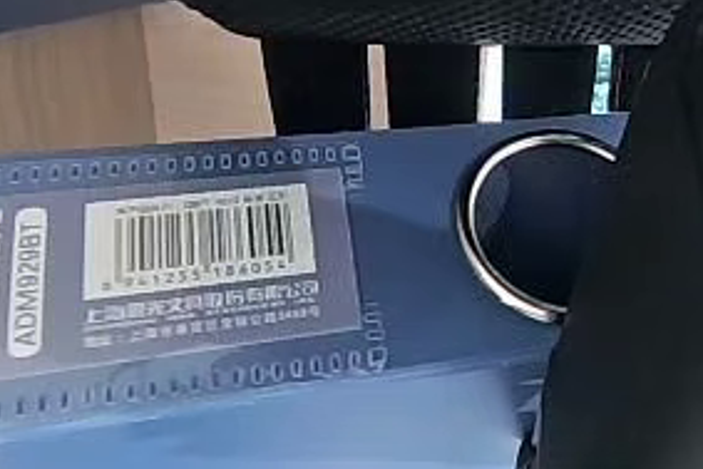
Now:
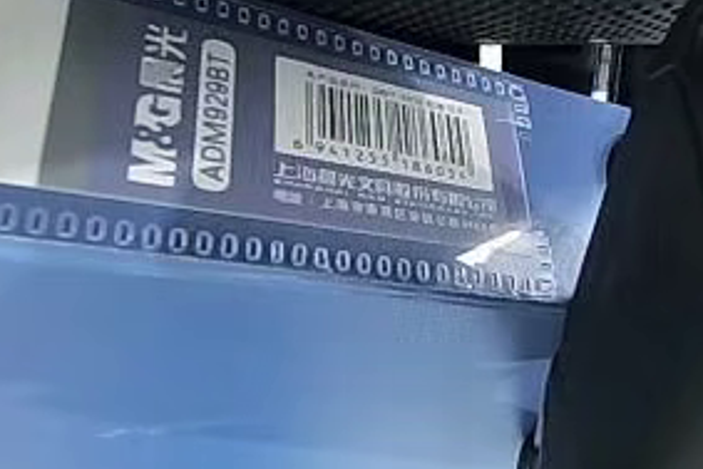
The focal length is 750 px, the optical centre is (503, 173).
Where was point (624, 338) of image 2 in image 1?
on the gripper
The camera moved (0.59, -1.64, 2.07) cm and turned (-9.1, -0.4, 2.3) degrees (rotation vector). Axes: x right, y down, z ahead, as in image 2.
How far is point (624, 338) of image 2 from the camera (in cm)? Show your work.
In image 1: it moves with the camera, so can't triangulate
Depth: about 8.1 cm
